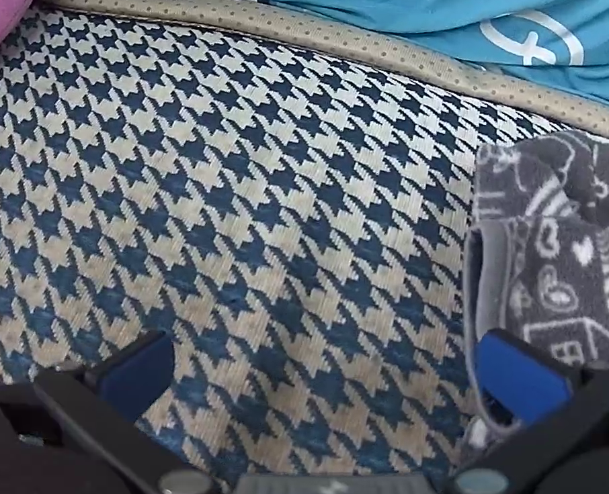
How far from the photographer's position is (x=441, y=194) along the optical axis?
0.813ft

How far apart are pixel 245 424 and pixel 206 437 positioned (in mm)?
15

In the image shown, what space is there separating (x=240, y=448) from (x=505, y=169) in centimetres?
14.5

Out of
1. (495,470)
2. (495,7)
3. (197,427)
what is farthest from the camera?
(495,7)

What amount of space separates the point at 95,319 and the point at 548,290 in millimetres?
178

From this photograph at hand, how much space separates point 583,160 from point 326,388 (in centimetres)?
17.1

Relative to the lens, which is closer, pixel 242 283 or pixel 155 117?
pixel 242 283

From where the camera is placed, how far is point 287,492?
60mm

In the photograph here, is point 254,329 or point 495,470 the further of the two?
point 254,329

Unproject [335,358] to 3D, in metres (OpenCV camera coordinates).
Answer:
(0.012, 0.045, 0.197)

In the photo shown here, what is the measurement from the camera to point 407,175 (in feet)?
0.828

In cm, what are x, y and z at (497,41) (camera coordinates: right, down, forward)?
(13.1, -14.0, 30.4)

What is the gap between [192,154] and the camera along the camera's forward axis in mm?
244

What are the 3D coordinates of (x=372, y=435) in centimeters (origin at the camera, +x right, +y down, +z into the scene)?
(2.5, 7.2, 18.1)

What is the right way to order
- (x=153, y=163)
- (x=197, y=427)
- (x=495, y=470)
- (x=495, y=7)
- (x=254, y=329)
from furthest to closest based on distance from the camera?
(x=495, y=7) → (x=153, y=163) → (x=254, y=329) → (x=197, y=427) → (x=495, y=470)

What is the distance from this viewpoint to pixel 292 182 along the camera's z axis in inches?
9.43

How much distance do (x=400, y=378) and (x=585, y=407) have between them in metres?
0.124

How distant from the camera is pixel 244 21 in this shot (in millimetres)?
304

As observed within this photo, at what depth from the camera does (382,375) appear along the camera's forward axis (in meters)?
0.195

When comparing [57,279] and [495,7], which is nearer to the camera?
[57,279]

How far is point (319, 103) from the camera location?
277 mm

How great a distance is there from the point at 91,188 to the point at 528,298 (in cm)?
19.9

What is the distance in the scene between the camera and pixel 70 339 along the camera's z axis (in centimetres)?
18.8
